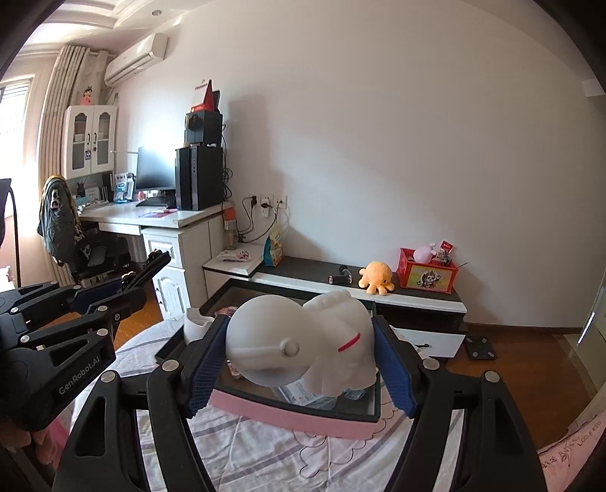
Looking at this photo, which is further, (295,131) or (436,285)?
(295,131)

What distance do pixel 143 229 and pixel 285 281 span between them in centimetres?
84.5

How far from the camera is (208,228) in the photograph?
4.150 feet

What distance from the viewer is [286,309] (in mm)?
94

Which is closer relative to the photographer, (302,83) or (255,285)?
(255,285)

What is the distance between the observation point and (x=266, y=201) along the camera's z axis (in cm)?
142.8

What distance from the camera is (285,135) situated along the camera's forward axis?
1.257 metres

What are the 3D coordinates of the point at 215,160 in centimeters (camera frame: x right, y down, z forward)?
(-49.7, -59.0, 124.7)

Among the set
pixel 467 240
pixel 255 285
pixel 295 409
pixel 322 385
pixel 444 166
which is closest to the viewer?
pixel 322 385

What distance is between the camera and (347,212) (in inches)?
52.53

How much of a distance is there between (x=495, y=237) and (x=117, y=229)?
242.8 cm

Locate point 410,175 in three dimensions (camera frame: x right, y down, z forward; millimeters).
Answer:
(642, -481, 1169)

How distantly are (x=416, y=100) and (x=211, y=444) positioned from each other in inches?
62.98

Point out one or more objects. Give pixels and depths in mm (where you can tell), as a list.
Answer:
- red box [428, 271]: 1128 mm
- low cabinet [378, 297]
- orange plush octopus [376, 277]: 1127 mm

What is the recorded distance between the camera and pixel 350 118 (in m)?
1.140

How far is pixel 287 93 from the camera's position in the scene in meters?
1.158

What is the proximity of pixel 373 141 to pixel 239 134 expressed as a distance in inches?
32.45

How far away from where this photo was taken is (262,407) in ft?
0.703
